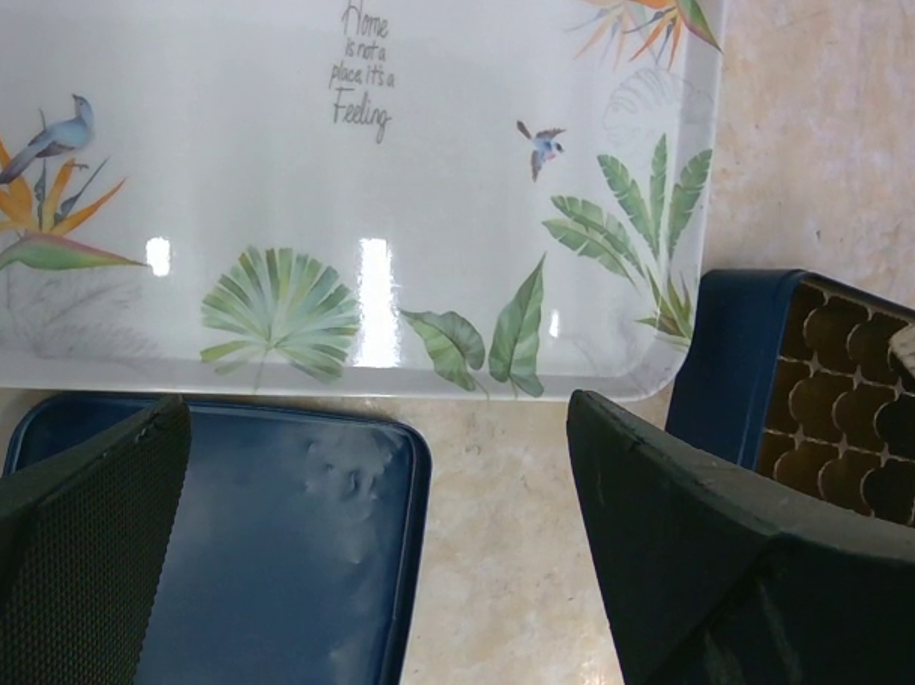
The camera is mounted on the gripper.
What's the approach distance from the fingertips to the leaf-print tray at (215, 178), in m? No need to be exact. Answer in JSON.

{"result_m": 0.14}

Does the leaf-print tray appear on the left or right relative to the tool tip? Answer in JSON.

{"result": "left"}

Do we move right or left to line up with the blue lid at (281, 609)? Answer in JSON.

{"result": "left"}

